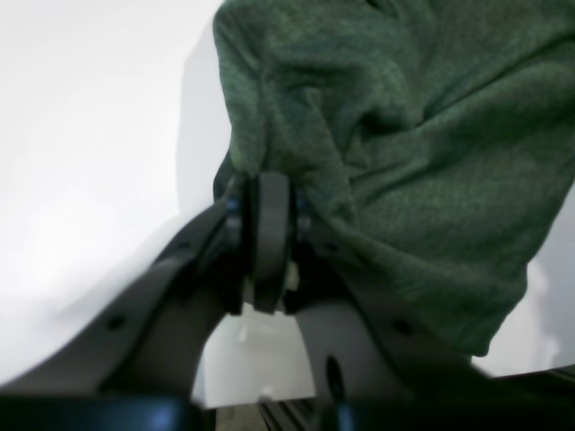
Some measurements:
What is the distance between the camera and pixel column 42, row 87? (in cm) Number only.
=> 14.4
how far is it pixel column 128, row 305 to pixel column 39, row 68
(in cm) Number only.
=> 14.5
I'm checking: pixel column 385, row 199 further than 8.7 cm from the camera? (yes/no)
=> yes
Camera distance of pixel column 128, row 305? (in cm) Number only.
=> 6.3
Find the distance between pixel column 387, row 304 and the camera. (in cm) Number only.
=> 6.9
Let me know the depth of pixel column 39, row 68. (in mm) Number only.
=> 144
